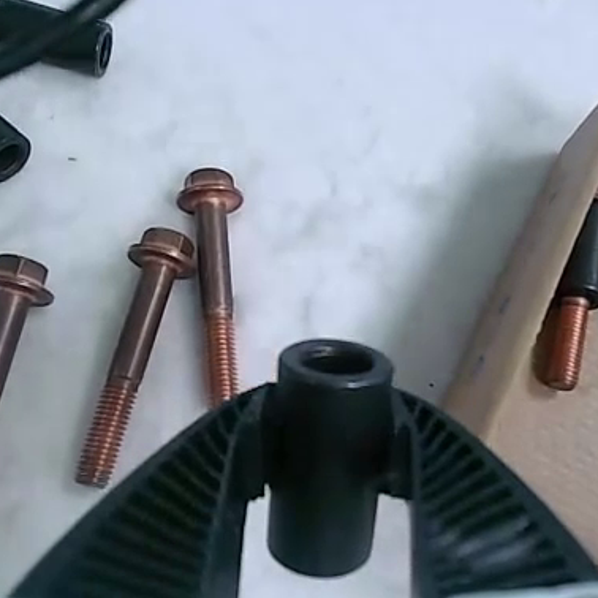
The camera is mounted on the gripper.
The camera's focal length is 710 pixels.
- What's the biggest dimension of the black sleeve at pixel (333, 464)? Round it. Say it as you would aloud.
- Four centimetres
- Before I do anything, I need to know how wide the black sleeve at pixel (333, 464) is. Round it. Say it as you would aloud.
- Two centimetres
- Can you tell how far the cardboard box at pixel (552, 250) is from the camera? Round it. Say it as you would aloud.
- Twenty centimetres
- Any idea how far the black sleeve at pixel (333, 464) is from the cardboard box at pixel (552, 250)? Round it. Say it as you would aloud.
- Eleven centimetres
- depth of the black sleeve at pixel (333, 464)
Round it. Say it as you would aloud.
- Twelve centimetres
